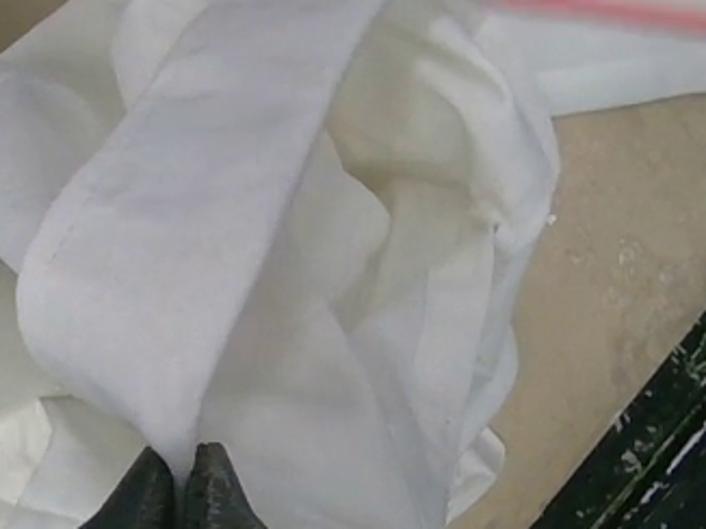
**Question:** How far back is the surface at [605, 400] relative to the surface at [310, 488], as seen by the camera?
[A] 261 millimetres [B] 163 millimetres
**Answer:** [A]

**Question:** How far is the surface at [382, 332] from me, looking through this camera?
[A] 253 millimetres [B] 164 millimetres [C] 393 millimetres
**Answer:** [A]

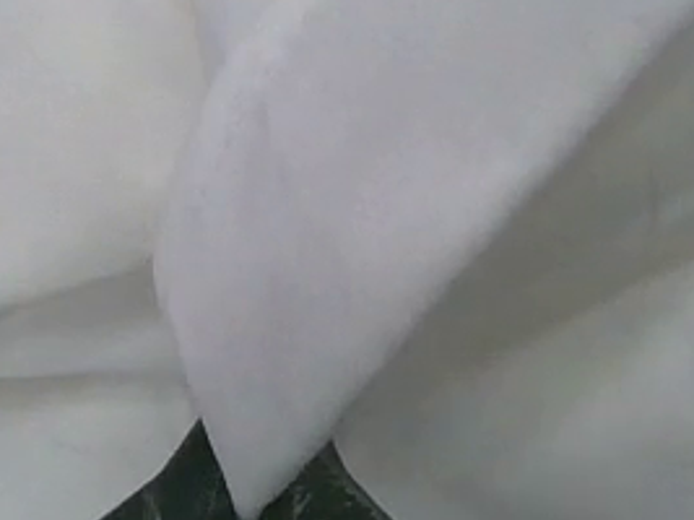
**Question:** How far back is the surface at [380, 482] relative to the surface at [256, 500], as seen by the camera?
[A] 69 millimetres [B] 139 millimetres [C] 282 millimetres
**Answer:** [A]

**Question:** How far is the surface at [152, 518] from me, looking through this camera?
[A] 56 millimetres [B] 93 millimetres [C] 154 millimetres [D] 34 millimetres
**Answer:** [B]

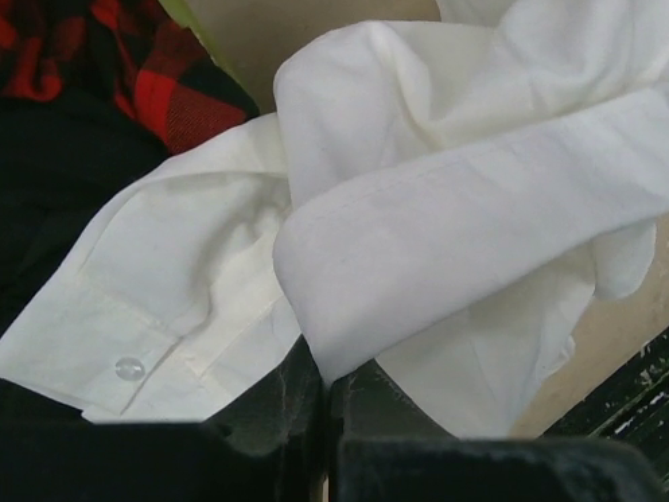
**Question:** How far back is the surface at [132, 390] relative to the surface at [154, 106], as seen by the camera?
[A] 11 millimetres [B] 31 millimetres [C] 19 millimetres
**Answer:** [B]

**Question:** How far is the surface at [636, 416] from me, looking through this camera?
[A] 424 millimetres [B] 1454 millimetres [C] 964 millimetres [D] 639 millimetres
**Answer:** [A]

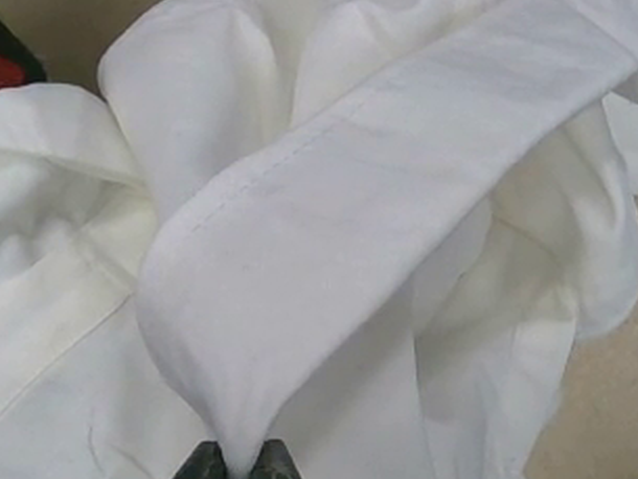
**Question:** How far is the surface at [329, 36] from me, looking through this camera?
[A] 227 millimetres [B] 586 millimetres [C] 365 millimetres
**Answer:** [A]

